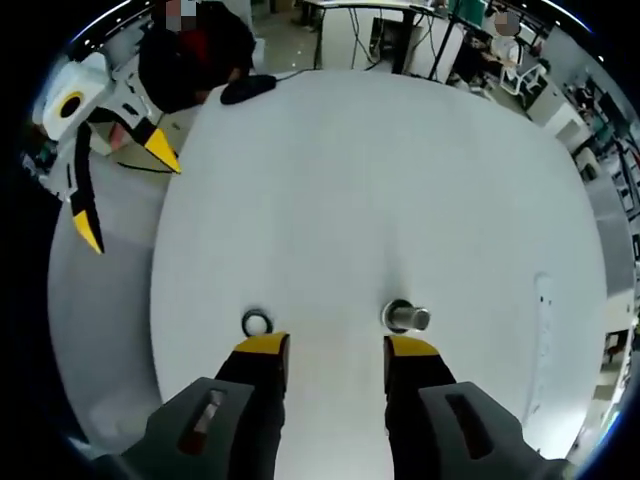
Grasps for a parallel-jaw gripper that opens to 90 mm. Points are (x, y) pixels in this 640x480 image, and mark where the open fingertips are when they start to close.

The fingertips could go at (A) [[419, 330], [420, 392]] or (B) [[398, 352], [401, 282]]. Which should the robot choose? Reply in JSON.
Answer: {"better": "B", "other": "finger_hits_object"}

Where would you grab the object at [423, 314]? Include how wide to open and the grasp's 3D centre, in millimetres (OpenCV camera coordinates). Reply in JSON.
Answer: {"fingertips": [[407, 290], [408, 344]], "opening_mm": 49, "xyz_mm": [70, 64, 168]}

